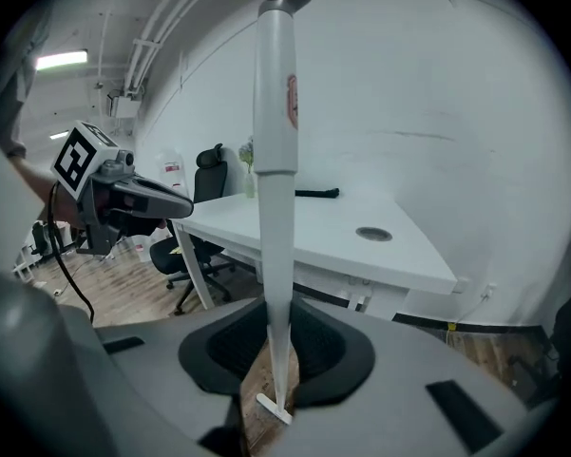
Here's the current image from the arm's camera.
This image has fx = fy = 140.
### How far away from the viewer does the white broom near (275, 181) sit (m)? Answer in a sentence.
The distance from the camera to the white broom near (275, 181) is 0.081 meters.

### Which lies at a shorter distance from the camera: point (351, 232) or point (390, 187)? Answer in a sentence.
The nearer to the camera, of point (351, 232) and point (390, 187), is point (351, 232).

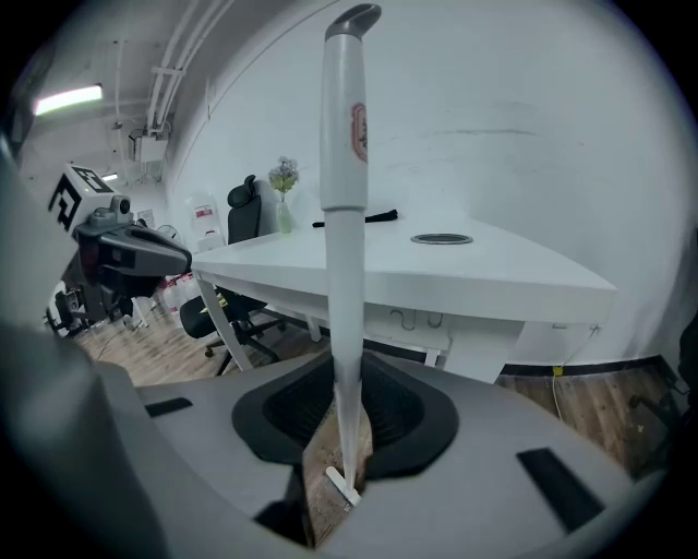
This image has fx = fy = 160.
### How far away from the viewer does point (310, 129) sit (m)? Answer in a sentence.
The distance from the camera to point (310, 129) is 0.648 meters.

### Which lies at a shorter distance from the camera: the broom near (345, 164) or point (224, 201)? Answer in a sentence.
The nearer to the camera, of the broom near (345, 164) and point (224, 201), is the broom near (345, 164).

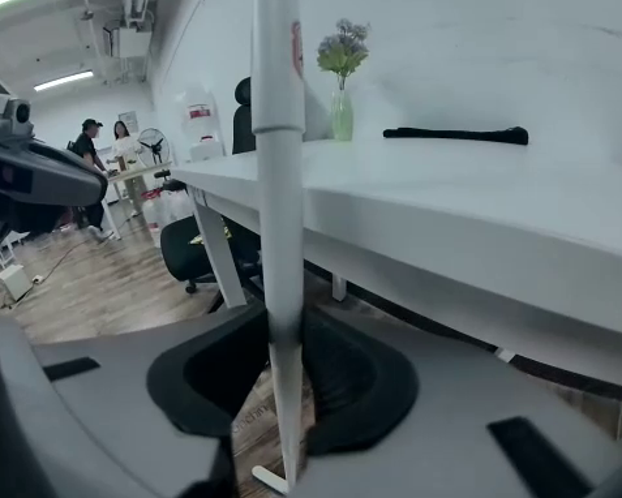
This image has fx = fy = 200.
### How far away from the viewer does the upright broom near (277, 131) sit (m)? Answer in a sentence.
The distance from the camera to the upright broom near (277, 131) is 0.068 meters.

### Which lies at a shorter distance from the camera: point (172, 205) or point (257, 124)? Answer in a sentence.
The nearer to the camera, of point (172, 205) and point (257, 124), is point (257, 124).

